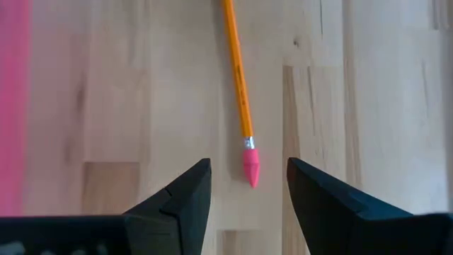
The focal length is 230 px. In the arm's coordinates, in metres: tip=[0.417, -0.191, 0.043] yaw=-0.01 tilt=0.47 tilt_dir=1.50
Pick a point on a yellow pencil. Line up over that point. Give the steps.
Yellow pencil: pixel (250, 151)
Spot straight below the gripper: (242, 162)
Offset right in the picture ≈ 0.005 m
Offset up in the picture ≈ 0.007 m
Picture right, in the arm's axes = (cos(yaw), sin(yaw)) = (cos(-0.01), sin(-0.01)) = (1.000, -0.010)
Picture up, in the arm's axes = (-sin(yaw), cos(yaw)) = (0.010, 1.000)
Move = offset right · picture right + offset up · picture up = 0.005 · (1.000, -0.010) + 0.007 · (0.010, 1.000) = (0.005, 0.007) m
Target = tip + move = (0.417, -0.191) + (0.005, 0.007) = (0.422, -0.184) m
Distance to move = √(0.005² + 0.007²) = 0.009 m
Lined up before the move (within 0.02 m)? 0.009 < 0.02, so yes
